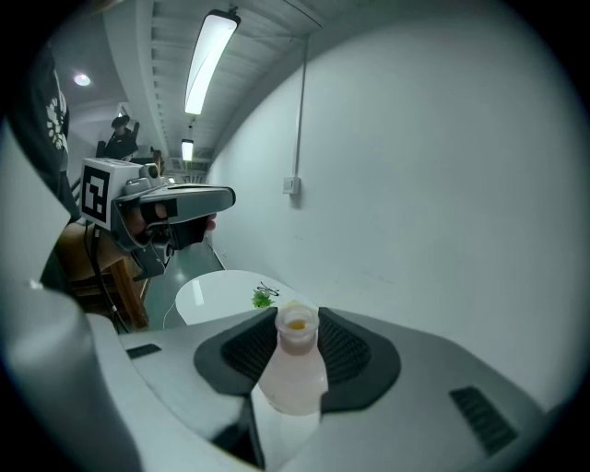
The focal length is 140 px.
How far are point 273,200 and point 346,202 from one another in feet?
1.63

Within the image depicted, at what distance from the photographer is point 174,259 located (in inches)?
96.77

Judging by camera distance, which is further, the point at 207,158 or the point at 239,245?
the point at 207,158

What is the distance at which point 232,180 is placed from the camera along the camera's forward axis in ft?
4.81

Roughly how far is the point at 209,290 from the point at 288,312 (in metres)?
0.76

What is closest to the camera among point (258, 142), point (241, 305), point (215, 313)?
point (215, 313)

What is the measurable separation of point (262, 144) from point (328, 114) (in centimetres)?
60.2

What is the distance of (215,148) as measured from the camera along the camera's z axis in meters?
2.44

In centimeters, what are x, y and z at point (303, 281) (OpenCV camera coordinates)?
(4.1, 22.9, 69.8)

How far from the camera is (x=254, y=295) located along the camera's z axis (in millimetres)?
557

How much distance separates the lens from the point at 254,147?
1002mm

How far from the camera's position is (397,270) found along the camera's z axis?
36.8 cm

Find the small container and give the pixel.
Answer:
[296,363]

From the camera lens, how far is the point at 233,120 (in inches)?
58.23

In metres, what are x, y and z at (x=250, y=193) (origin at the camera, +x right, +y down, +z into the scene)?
(-0.382, -0.371, 1.105)

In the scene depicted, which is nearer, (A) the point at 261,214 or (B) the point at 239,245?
(A) the point at 261,214

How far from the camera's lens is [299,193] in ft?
2.20

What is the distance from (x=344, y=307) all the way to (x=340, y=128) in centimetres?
72.3
